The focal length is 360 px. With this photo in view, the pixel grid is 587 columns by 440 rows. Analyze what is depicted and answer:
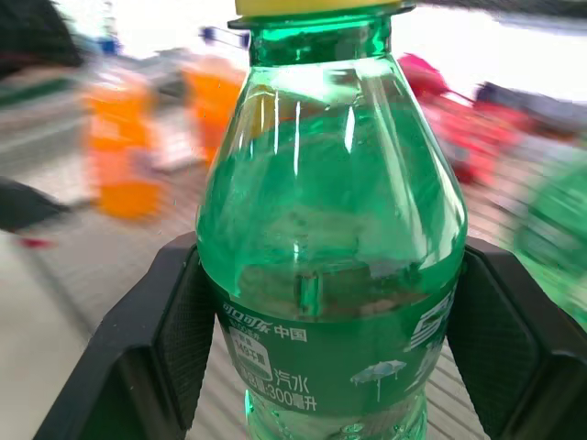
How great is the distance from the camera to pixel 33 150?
0.473 m

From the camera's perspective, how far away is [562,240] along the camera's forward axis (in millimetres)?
206

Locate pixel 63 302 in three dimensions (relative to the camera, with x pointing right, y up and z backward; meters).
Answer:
(-0.170, -0.062, -0.269)

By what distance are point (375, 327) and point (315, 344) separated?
0.43 inches

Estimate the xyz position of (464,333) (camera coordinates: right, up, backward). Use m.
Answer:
(0.037, -0.024, -0.077)

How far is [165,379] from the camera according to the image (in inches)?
2.39

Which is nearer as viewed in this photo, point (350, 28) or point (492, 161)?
point (350, 28)

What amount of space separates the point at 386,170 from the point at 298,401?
1.95 inches

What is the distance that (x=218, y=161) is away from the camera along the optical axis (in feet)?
0.241

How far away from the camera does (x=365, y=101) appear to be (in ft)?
0.213

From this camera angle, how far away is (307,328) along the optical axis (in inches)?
2.48

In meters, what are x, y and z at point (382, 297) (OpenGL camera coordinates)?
(0.016, -0.013, -0.062)

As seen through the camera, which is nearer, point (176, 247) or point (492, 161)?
point (176, 247)

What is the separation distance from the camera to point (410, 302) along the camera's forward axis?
64mm

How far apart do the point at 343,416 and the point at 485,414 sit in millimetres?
28

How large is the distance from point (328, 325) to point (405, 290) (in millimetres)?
15

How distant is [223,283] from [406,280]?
3.3 cm

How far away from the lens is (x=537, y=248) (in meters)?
0.213

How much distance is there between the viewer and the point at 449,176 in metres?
0.072

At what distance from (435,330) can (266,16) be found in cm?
6.6
